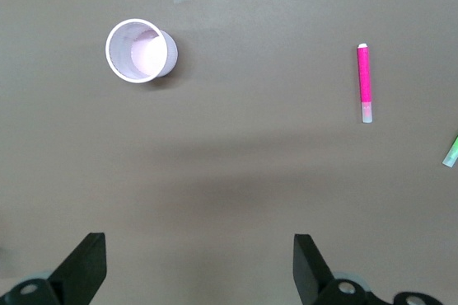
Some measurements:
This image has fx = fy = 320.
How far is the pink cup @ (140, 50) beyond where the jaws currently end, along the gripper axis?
Roughly 39.6 cm ahead of the tips.

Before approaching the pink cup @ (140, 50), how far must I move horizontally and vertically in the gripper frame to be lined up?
To center the pink cup @ (140, 50) on the tool axis, the gripper moves 12.8 cm left and 14.8 cm up.

